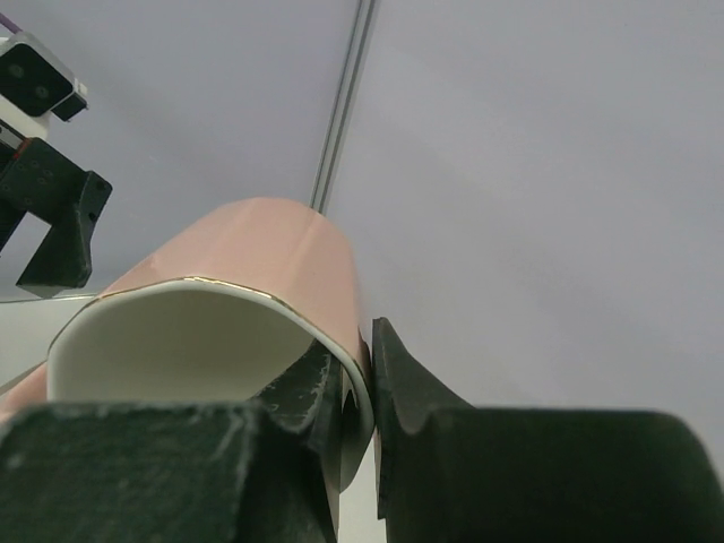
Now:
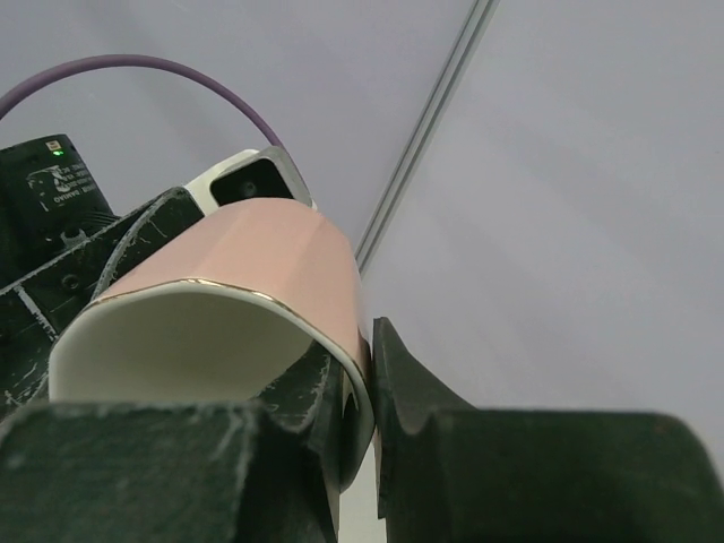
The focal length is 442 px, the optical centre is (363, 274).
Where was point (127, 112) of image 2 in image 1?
hidden
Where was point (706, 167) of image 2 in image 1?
[613, 45]
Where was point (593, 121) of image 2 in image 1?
[508, 19]
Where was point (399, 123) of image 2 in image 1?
[327, 58]
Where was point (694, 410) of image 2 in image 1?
[626, 278]
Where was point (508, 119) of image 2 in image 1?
[430, 33]
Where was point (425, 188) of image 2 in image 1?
[365, 121]
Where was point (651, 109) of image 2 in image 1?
out of view
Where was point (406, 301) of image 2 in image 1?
[366, 237]
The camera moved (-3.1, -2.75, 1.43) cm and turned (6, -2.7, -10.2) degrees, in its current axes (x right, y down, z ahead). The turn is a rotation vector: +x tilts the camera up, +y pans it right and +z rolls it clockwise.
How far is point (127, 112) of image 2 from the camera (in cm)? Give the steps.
In image 1: hidden, so can't triangulate
Estimated depth ≈ 66.9 cm
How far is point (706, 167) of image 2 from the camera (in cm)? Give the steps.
In image 1: (613, 45)
Lens distortion: small
Corrected for the turn = (613, 45) rotated by (-6, 2.7, 10.2) degrees = (662, 143)
Shift in x = 662 − 706 = -44 px
Pixels from centre = 662 − 363 = 299 px
Depth = (focal length × move right − pixels from centre × move ahead) ÷ shift = (442 × (-3.1) − 299 × 1.43) ÷ (-44) = (-1370.2 − 427.57) ÷ (-44) = -1797.77 ÷ (-44) = 40.9 cm
